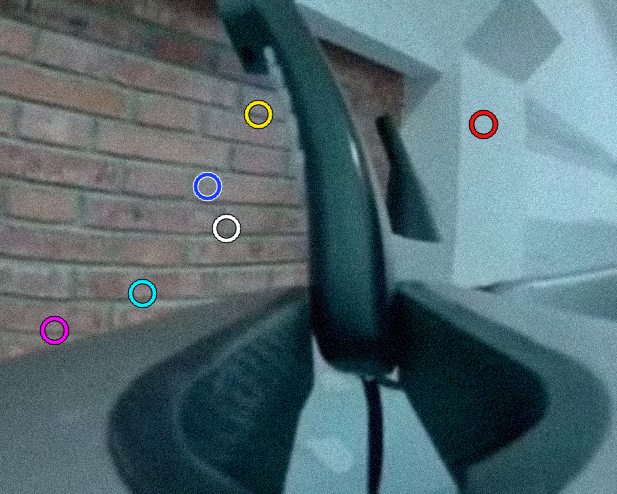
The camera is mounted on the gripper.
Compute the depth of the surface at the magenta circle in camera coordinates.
53.1 cm
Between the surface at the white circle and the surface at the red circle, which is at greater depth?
the surface at the red circle
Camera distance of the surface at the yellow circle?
64.1 cm
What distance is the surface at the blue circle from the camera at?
62.3 cm
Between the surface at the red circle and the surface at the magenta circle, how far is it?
99.1 cm
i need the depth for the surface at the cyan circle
60.1 cm
